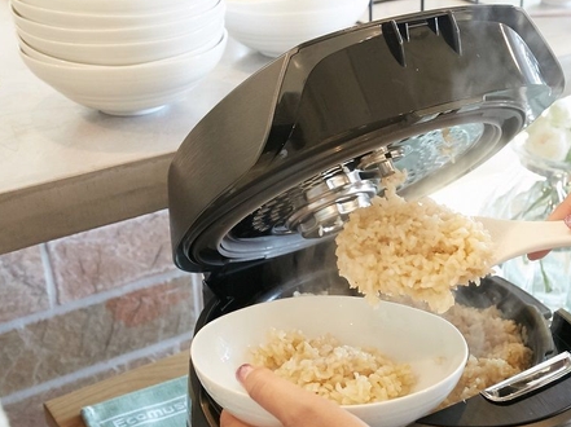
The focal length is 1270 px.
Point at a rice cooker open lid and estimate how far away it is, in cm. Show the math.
Pixel: (355, 130)
Endpoints: (172, 215), (541, 36)
Span in the image = √((541 - 172)² + (215 - 36)²) = 410 px
Real span ≈ 22.6 cm
Distance from the camera = focal length · real span / span in the image = 1270 · 22.6 / 410 = 70.0 cm
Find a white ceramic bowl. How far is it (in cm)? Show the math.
Pixel: (351, 330)
Endpoints: (190, 348), (465, 356)
Span in the image = √((465 - 190)² + (356 - 348)²) = 275 px
Real span ≈ 17.4 cm
Distance from the camera = focal length · real span / span in the image = 1270 · 17.4 / 275 = 80.4 cm
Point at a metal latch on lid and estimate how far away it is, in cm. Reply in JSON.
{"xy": [532, 378], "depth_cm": 74.9}
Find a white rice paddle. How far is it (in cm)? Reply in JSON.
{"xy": [565, 238], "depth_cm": 81.2}
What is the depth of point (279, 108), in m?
0.672
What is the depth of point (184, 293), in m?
1.354
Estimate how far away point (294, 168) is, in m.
0.692
